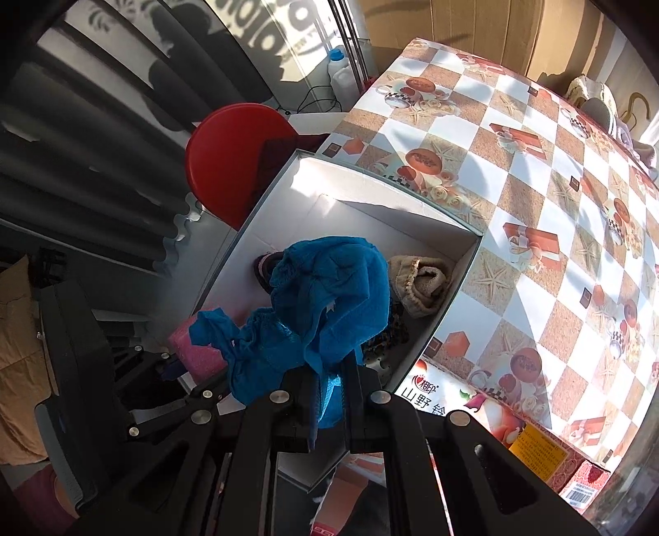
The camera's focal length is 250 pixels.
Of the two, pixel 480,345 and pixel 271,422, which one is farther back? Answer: That's pixel 480,345.
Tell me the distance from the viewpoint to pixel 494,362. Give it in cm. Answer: 24.9 centimetres, roughly.
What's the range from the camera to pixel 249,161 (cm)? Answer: That's 59.0 centimetres.
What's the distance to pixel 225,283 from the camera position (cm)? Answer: It's about 26.4 centimetres away.
